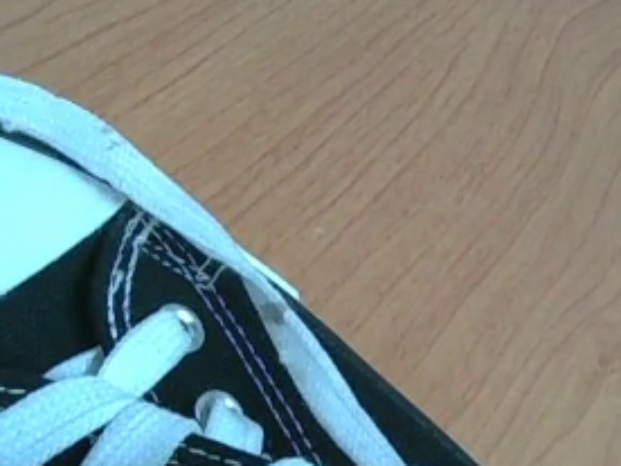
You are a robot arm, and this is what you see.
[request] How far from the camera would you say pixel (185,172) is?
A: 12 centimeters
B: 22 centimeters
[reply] B
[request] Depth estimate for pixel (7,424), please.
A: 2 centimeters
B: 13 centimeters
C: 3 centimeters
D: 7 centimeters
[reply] B
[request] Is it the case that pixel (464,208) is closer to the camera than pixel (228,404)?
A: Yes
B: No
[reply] B
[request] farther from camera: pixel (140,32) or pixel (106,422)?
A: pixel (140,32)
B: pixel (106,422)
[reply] A
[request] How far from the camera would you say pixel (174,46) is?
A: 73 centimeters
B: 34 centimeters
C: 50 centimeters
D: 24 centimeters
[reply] D
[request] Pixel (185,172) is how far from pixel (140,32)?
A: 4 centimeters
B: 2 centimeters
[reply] A
